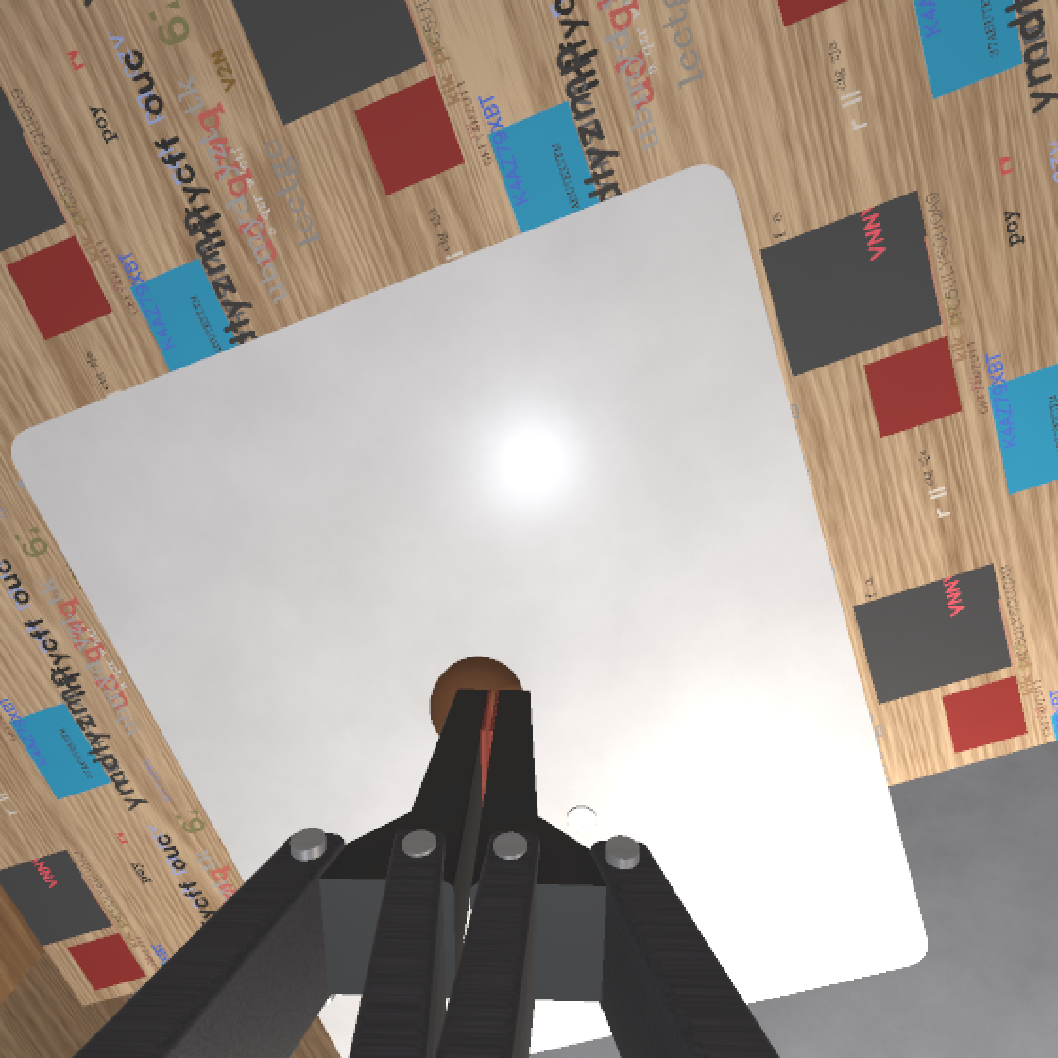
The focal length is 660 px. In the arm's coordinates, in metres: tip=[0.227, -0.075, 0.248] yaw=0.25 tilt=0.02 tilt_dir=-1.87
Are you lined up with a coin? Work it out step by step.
Coin: pixel (580, 819)
Going straight down, the gripper lands at: (533, 489)
Error right in the image: about 0.035 m
Error up in the image: about -0.223 m
Image right, in the arm's axes = (cos(yaw), sin(yaw)) = (cos(0.25), sin(0.25)) = (0.969, 0.247)
Image up, in the arm's axes = (-sin(yaw), cos(yaw)) = (-0.247, 0.969)
Move = error right * image right + error up * image up = 0.035 * (0.969, 0.247) + (-0.223) * (-0.247, 0.969) = (0.089, -0.207) m
New position = tip + move = (0.227, -0.075) + (0.089, -0.207) = (0.316, -0.282) m
Distance to move = sqrt(0.089^2 + (-0.207)^2) = 0.225 m
Lined up (within 0.02 m)? 0.225 >= 0.02, so no
